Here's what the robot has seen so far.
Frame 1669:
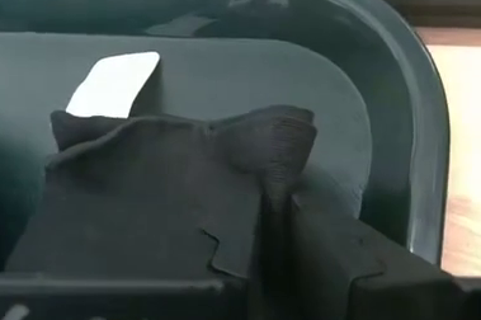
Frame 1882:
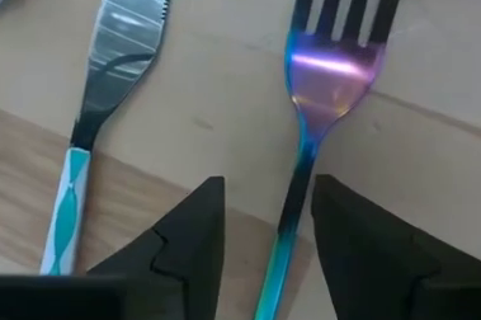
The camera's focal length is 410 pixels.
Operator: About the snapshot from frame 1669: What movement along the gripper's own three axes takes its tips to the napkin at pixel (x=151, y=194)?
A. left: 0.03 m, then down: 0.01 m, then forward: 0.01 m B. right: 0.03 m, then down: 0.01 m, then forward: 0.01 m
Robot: A
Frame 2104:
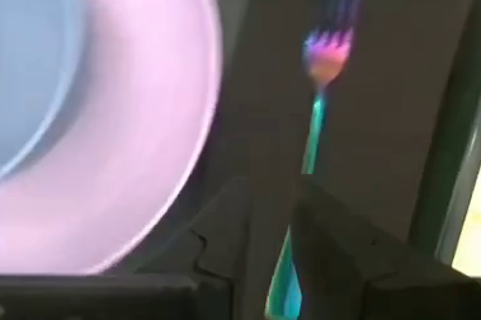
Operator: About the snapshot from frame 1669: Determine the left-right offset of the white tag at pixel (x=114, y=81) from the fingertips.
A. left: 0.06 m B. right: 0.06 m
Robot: A
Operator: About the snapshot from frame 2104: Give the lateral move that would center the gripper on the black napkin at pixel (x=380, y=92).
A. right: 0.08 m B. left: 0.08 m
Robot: A
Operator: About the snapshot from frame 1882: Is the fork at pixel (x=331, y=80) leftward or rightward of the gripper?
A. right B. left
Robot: A
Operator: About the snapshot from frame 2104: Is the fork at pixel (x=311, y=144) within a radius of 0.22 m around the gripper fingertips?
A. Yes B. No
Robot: A
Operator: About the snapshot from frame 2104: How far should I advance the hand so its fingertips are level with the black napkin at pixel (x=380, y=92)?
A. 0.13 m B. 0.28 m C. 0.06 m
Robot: A
